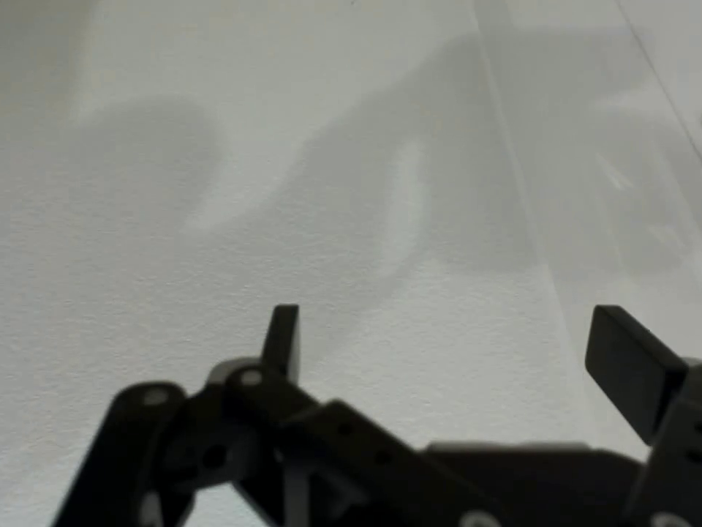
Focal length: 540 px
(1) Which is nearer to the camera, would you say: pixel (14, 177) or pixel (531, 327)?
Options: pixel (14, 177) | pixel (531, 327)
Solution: pixel (531, 327)
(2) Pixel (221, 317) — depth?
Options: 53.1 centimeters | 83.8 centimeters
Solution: 53.1 centimeters
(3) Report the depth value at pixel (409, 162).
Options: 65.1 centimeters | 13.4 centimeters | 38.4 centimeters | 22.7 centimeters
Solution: 65.1 centimeters
